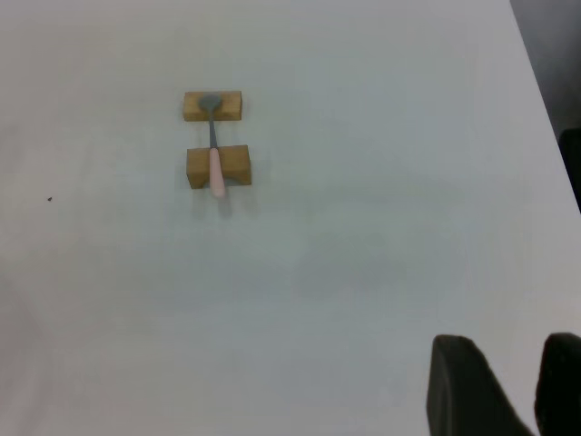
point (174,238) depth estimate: 53.4 cm
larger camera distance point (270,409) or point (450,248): point (450,248)
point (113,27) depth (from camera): 68.6 cm
